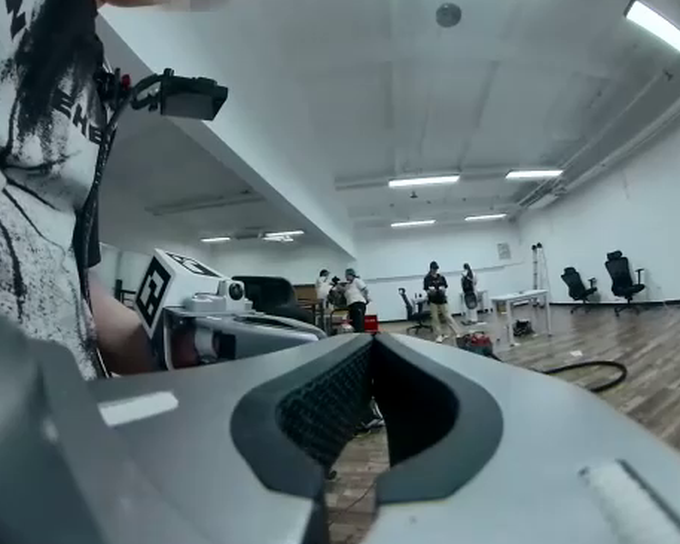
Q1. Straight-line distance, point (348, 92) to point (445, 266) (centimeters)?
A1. 519

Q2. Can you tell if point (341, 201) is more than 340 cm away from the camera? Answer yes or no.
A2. yes

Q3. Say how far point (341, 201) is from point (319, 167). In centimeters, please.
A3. 176

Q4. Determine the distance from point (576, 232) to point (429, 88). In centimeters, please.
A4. 466

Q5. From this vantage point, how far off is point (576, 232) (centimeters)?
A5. 333

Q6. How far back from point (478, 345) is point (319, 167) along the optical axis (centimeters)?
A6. 120

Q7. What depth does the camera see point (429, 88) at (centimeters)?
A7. 226

